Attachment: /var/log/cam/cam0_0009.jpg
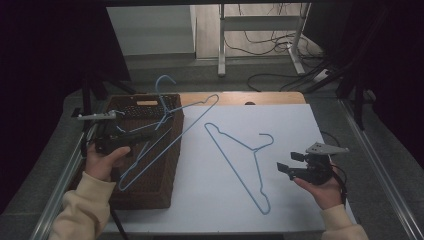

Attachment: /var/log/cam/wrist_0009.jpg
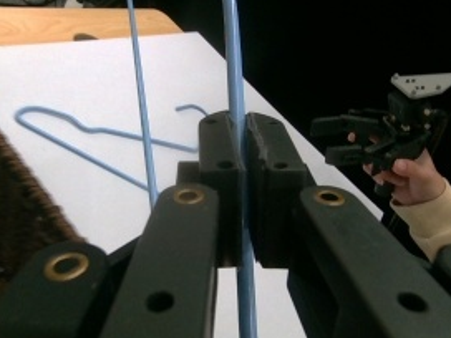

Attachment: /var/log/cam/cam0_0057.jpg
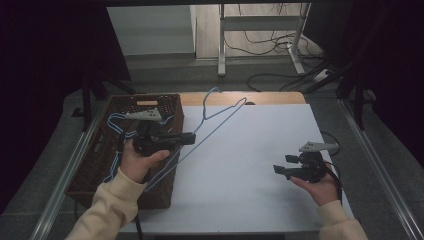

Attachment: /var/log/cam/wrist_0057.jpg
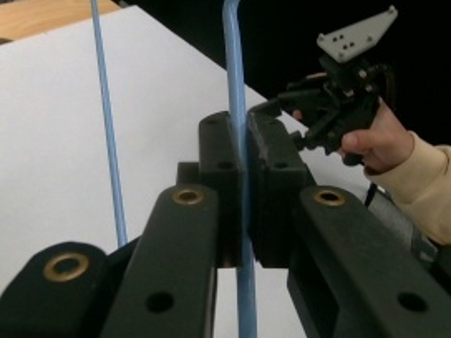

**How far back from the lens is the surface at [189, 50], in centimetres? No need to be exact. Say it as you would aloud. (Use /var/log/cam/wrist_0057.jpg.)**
sixty-two centimetres

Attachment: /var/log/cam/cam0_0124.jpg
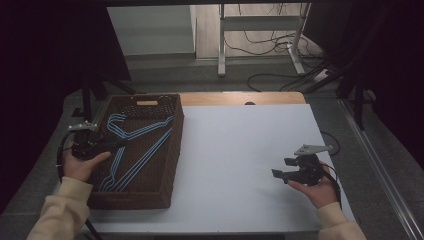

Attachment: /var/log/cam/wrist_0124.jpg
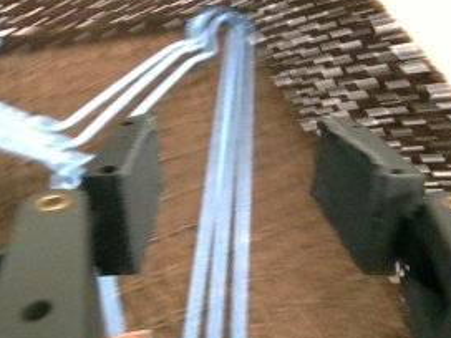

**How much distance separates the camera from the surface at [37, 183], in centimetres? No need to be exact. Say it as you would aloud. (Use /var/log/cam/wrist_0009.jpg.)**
nineteen centimetres

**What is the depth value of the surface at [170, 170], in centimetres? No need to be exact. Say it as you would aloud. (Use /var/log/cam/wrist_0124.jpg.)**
twenty-five centimetres

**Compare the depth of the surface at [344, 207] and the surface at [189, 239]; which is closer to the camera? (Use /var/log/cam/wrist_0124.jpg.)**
the surface at [344, 207]

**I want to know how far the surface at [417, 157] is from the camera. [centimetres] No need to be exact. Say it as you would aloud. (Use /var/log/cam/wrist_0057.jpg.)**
thirty-nine centimetres

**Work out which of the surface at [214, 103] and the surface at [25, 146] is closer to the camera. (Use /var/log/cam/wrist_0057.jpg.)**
the surface at [25, 146]

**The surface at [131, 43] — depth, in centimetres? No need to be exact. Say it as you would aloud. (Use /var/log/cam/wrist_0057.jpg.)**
fifty-six centimetres

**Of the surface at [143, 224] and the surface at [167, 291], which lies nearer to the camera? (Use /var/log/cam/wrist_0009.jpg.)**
the surface at [167, 291]

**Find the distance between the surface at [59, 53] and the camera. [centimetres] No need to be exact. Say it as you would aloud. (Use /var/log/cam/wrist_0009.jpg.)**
forty-five centimetres

